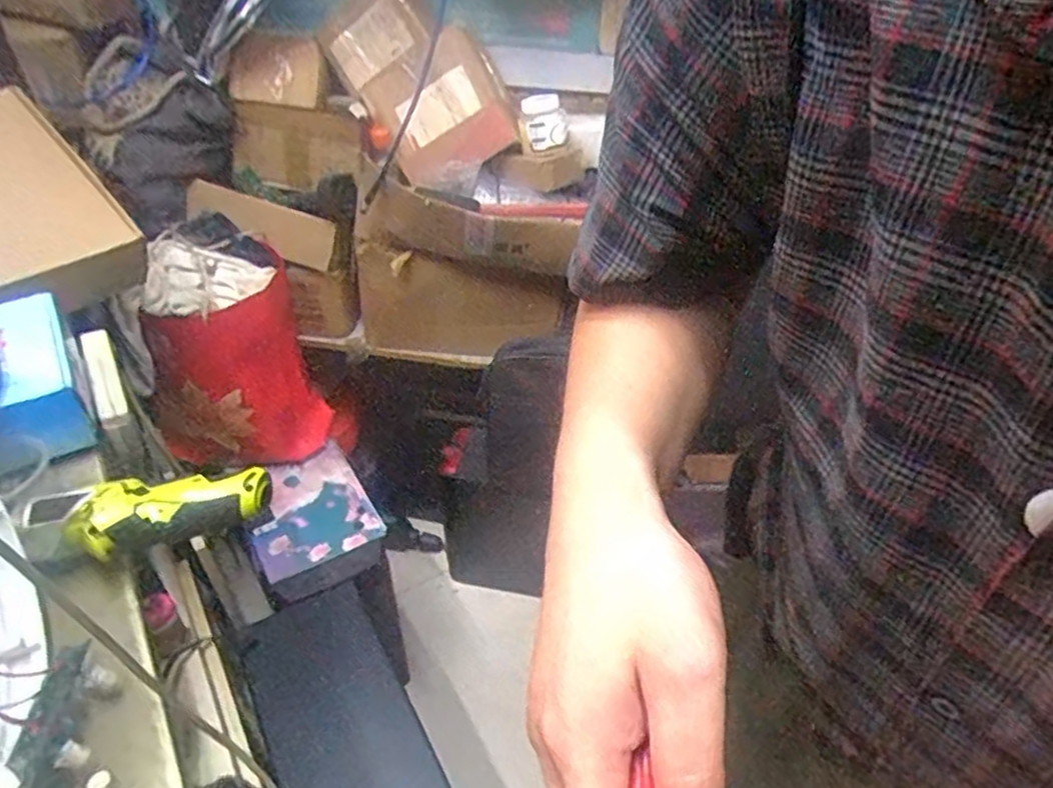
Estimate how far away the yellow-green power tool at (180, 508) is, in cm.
54.3
